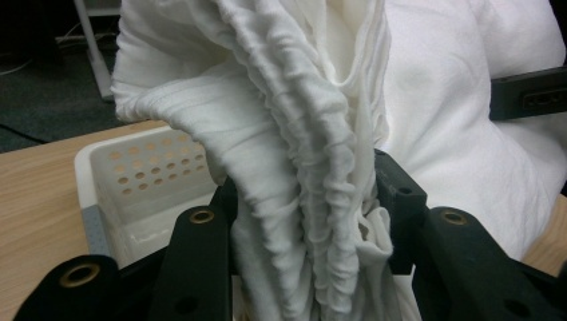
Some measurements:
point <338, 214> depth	0.072 m
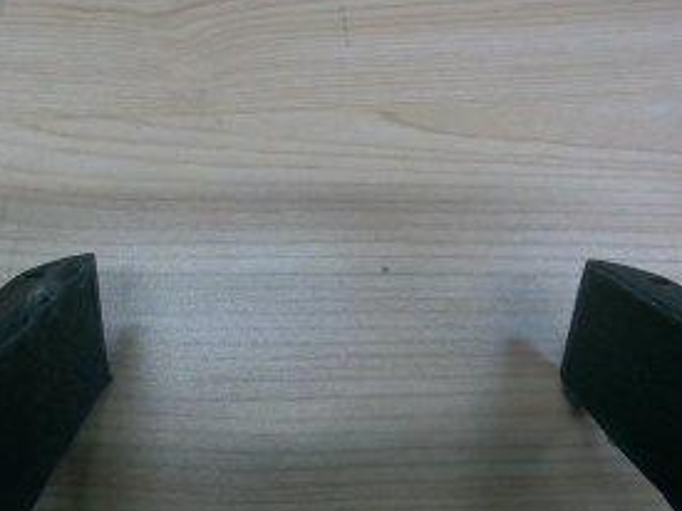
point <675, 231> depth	0.119 m
